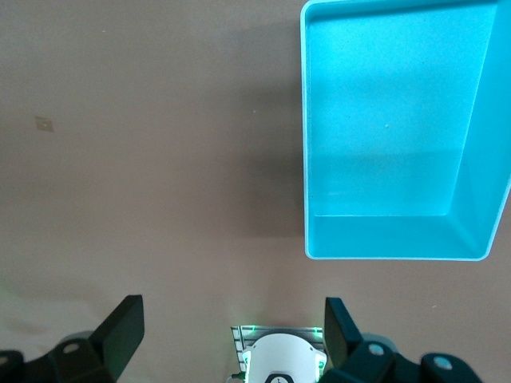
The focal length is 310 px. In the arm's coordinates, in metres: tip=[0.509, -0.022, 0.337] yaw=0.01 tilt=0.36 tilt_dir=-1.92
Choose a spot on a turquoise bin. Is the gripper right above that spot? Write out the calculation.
Turquoise bin: at (407, 79)
Going straight down, the gripper lands at: (276, 135)
Error right in the image ≈ 0.174 m
Error up in the image ≈ 0.081 m
Image right, in the arm's axes = (cos(yaw), sin(yaw)) = (cos(0.01), sin(0.01)) = (1.000, 0.010)
Image up, in the arm's axes = (-sin(yaw), cos(yaw)) = (-0.010, 1.000)
Move = error right · image right + error up · image up = 0.174 · (1.000, 0.010) + 0.081 · (-0.010, 1.000) = (0.173, 0.083) m
Target = tip + move = (0.509, -0.022) + (0.173, 0.083) = (0.682, 0.061) m
Length of the move = √(0.173² + 0.083²) = 0.192 m
Lined up (within 0.02 m)? 0.192 ≥ 0.02, so no
